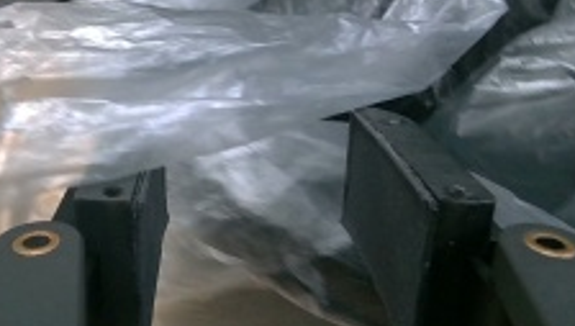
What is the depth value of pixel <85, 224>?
Roughly 2.9 in from the viewpoint.

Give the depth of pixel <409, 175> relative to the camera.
About 3.2 in from the camera.

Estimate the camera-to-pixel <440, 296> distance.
It's 3.0 in away.

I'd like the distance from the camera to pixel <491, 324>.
2.8 in.

